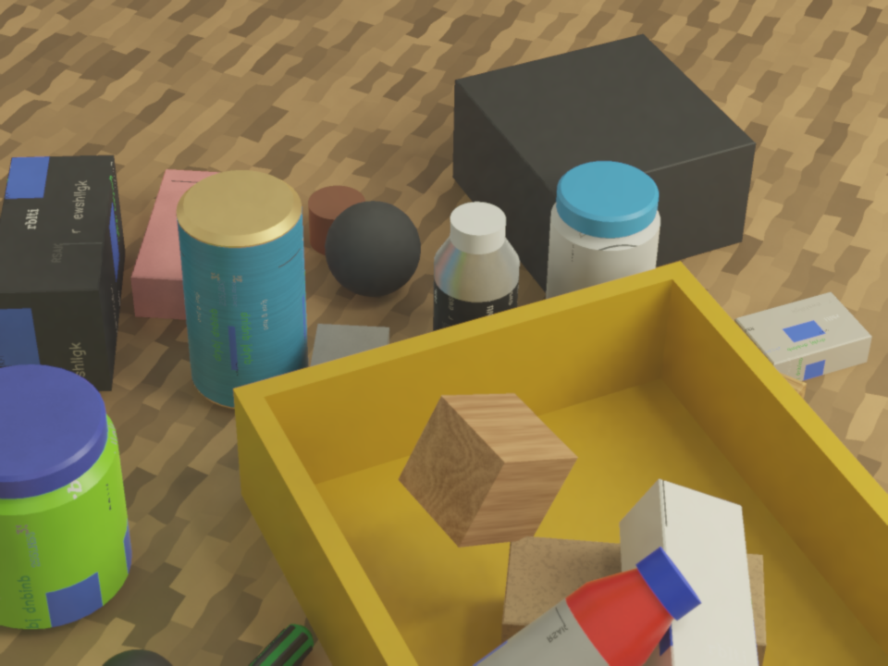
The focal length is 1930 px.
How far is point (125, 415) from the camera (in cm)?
106.6
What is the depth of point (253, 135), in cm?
127.6
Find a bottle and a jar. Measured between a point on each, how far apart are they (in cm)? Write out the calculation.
Bottle: at (474, 267), depth ≈ 104.7 cm
Jar: at (601, 227), depth ≈ 104.9 cm
Gap in the image plane ≈ 7.3 cm
Depth gap = 104.9 - 104.7 = 0.2 cm
Distance = √(gap in the image plane² + depth gap²) = √(7.3² + 0.2²) = 7.3 cm
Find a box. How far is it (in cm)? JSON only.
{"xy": [808, 337], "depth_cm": 109.4}
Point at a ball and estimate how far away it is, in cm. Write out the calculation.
Pixel: (373, 248)
Opposite edges: (325, 248), (420, 248)
Apparent span = 420 - 325 = 95 px
Actual span ≈ 5.6 cm
Distance from the camera = focal length · actual span / apparent span = 1930 · 5.6 / 95 = 113.8 cm
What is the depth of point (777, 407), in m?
0.974
